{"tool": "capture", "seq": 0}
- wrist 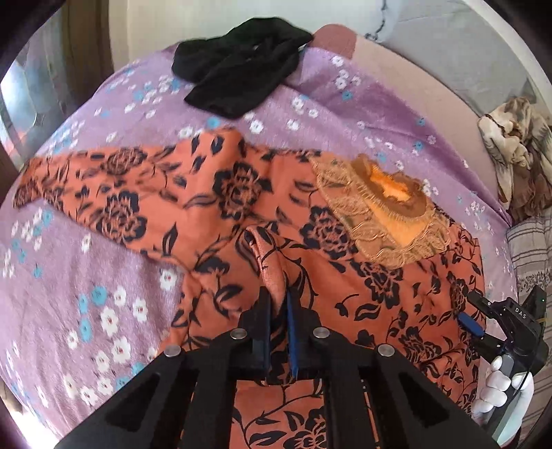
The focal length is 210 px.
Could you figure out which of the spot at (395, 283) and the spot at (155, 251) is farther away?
spot at (395, 283)
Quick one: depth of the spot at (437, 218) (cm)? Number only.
26.3
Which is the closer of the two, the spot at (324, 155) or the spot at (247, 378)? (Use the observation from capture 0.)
spot at (247, 378)
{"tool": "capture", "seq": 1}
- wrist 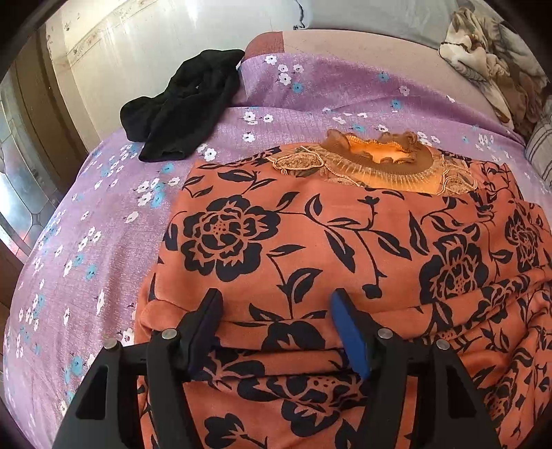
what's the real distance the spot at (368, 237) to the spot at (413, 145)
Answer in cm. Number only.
18.9
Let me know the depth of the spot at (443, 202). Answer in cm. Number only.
14.0
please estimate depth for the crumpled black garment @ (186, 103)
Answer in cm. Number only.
28.9
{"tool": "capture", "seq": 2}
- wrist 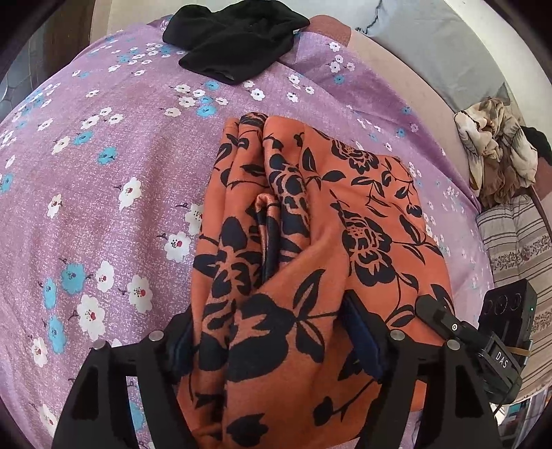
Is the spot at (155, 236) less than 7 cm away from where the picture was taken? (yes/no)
No
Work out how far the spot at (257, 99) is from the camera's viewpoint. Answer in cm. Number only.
24.5
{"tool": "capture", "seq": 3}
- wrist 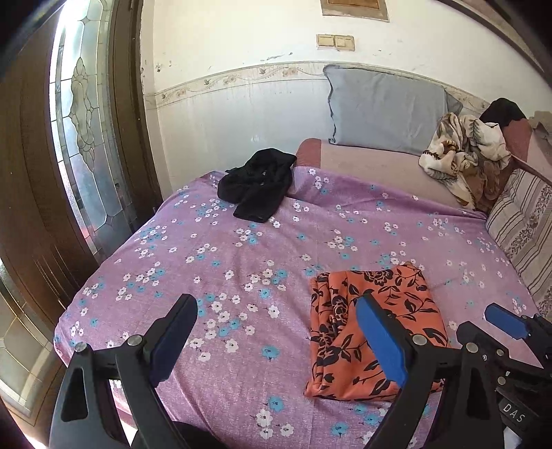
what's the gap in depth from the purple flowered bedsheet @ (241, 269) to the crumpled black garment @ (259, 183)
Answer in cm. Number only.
25.6
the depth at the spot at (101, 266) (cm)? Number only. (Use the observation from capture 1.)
16.6
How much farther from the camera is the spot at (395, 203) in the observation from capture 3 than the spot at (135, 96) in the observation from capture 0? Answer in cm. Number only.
38.7
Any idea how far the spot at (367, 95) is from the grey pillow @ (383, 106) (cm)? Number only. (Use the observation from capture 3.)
7.8
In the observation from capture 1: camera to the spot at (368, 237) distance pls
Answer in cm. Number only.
12.5
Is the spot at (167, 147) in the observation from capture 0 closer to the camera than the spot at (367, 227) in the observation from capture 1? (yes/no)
No
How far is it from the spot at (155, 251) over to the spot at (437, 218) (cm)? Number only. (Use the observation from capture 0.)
37.6
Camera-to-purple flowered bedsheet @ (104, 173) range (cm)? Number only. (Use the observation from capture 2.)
11.8
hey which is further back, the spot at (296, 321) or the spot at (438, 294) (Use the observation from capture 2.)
spot at (438, 294)
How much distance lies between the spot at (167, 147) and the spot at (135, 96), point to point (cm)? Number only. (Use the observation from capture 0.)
20.4
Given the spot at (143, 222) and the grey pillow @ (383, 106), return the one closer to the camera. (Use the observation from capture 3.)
grey pillow @ (383, 106)
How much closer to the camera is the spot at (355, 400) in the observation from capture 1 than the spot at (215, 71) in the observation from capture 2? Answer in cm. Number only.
15.0
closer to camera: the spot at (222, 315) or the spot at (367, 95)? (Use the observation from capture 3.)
spot at (222, 315)
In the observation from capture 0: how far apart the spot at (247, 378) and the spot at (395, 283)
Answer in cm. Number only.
19.4
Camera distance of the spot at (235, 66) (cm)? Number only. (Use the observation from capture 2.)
23.8
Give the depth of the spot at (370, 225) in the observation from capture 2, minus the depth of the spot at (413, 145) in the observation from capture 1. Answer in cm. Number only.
-7.3
